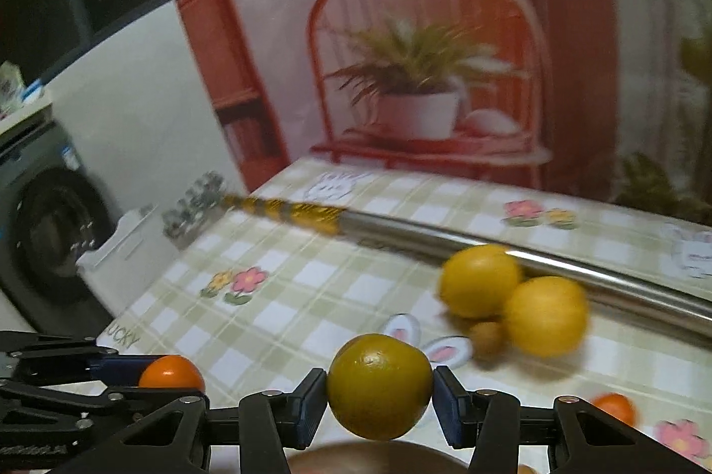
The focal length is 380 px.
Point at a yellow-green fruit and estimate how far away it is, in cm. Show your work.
Position in the image: (378, 377)
Edges: (330, 365), (424, 410)
Apparent span = sqrt((424 - 330)^2 + (410 - 365)^2) = 104 px
Physical span ≈ 3.8 cm
Depth = focal length * physical span / apparent span = 380 * 3.8 / 104 = 13.9 cm
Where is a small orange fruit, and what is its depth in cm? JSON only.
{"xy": [171, 371], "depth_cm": 16.8}
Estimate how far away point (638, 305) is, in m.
0.235
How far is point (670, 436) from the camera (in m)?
0.175
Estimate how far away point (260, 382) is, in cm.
28.6
